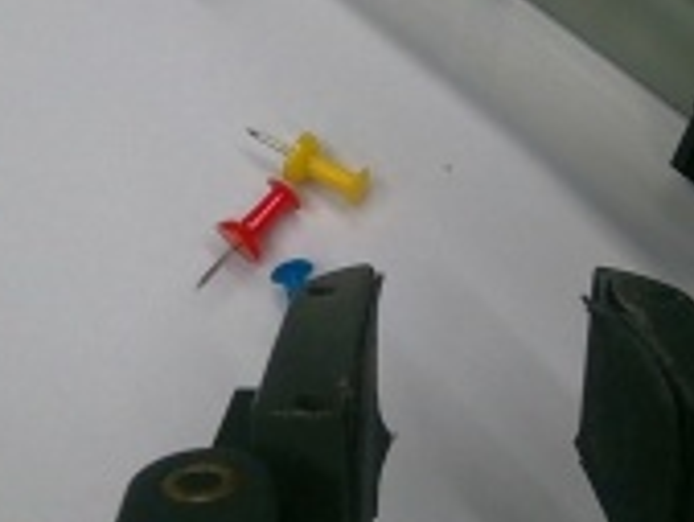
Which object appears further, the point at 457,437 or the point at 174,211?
the point at 174,211

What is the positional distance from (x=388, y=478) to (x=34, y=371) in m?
0.062

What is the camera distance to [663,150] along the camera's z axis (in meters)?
0.147

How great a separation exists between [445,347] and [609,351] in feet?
0.196

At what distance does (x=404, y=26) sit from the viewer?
0.162 meters

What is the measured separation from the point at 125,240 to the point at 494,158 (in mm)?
65

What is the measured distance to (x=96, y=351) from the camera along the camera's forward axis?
151 mm

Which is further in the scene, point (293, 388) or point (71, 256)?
point (71, 256)

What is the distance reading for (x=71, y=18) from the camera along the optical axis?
6.87 inches

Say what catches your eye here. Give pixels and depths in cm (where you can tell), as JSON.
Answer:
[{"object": "red pushpin", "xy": [252, 219], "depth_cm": 14.8}, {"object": "yellow pushpin", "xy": [330, 170], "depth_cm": 14.9}, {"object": "blue pushpin", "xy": [293, 273]}]

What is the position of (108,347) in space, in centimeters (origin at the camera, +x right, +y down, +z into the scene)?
(-3.9, 1.5, 15.1)

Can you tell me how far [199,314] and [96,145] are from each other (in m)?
0.038

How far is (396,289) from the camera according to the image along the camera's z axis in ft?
0.481

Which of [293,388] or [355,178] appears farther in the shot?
[355,178]

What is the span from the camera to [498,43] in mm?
158

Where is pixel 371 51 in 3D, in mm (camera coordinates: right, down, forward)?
(5, -37, 162)

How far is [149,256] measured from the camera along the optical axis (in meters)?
0.156

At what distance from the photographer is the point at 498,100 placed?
0.508 feet
